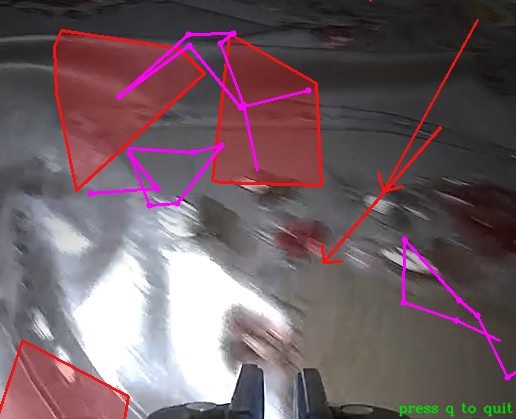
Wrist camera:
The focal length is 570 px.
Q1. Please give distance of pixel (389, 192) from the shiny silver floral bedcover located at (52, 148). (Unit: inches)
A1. 8.2

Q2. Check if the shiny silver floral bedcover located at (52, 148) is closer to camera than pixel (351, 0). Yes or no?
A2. yes

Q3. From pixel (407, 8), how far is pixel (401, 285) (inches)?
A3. 17.1

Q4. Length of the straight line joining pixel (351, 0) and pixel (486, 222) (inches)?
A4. 14.4

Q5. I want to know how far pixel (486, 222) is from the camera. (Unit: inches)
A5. 14.0

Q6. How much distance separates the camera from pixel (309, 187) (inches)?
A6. 13.3

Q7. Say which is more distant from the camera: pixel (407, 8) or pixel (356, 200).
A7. pixel (407, 8)

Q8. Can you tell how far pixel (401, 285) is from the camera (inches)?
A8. 11.5

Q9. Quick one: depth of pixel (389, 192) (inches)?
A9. 14.0

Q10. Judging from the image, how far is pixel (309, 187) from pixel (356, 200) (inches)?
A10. 1.2

